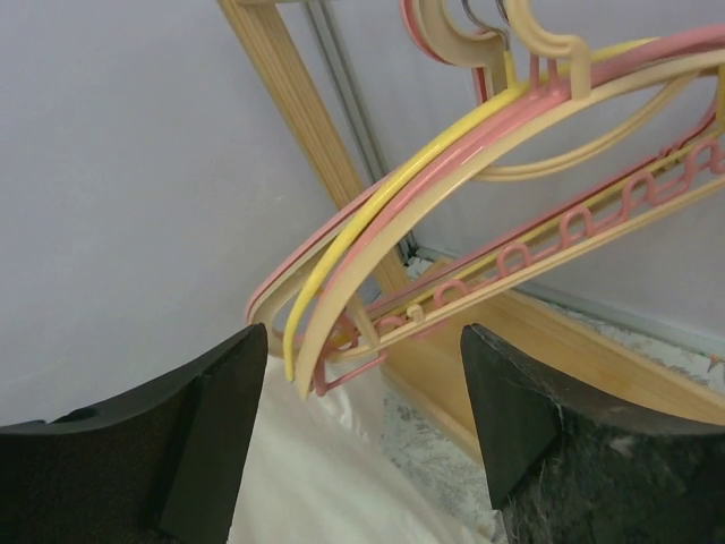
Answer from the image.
How much distance separates the camera from the wooden rack post at (300, 113), in cm?
Answer:
about 49.2 cm
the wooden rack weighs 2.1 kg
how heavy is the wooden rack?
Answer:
2.1 kg
Depth to the spot at pixel (545, 265), please. [cm]
Answer:
about 29.1 cm
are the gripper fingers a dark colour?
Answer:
yes, both of the gripper fingers are dark.
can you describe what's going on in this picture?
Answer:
a bunch of plastic clothes hangers in yellow, pink and cream hang close together in front of a wooden frame. two dark gripper fingers reach in from the bottom, and there's some white material low down between them. plain pale surfaces fill most of the background.
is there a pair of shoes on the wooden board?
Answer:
no, no shoes there
